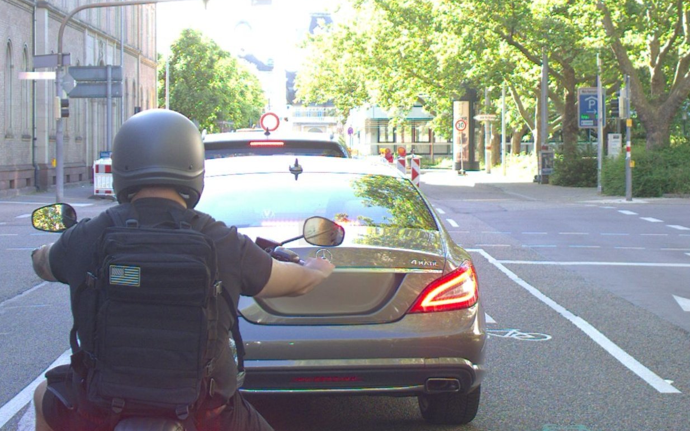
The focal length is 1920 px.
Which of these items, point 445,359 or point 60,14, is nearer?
point 445,359

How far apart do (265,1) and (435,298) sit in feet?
142

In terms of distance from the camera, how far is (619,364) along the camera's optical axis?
43.9 ft

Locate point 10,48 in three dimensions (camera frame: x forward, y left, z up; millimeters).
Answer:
(53702, 9405, 4648)

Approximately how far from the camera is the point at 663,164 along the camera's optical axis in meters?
55.5

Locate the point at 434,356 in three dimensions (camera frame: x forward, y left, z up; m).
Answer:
(9.13, -0.43, -0.67)

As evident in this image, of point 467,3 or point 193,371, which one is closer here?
point 193,371

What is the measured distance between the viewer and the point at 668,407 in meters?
11.2

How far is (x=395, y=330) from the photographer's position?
30.1 ft

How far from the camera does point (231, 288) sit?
5078 mm

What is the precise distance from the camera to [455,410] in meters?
10.0

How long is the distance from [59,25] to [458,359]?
52690 millimetres

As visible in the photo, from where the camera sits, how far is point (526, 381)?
1231cm

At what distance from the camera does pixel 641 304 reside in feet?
61.1

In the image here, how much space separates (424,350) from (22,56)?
47.3m

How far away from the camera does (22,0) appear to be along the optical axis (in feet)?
180

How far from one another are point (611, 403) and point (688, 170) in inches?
1738

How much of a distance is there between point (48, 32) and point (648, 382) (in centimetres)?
4957

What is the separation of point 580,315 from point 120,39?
6007 centimetres

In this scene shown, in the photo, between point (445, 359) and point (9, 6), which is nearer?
point (445, 359)

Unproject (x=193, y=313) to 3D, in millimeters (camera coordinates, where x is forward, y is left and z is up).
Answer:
(4874, 384, -248)

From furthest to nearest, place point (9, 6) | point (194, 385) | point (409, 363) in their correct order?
point (9, 6) > point (409, 363) > point (194, 385)

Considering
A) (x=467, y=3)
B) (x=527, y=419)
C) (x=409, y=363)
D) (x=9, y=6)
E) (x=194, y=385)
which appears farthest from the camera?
(x=467, y=3)
